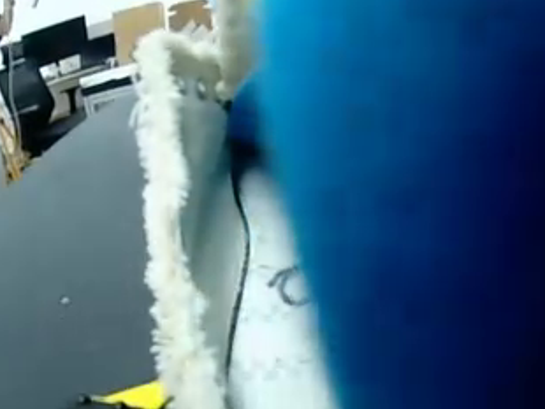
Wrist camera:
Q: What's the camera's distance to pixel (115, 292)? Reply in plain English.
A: From where the picture was taken, pixel (115, 292) is about 163 millimeters away.
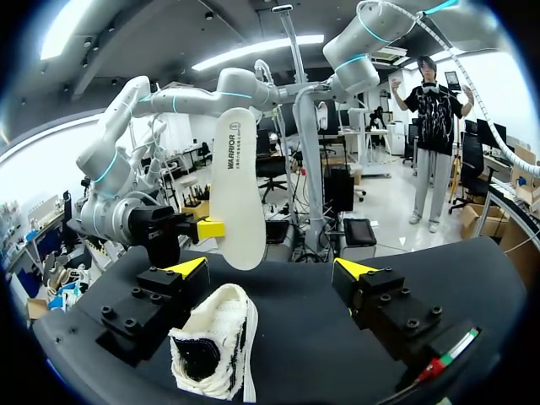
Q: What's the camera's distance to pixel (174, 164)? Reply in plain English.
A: From where the picture was taken, pixel (174, 164) is about 2235 millimeters away.
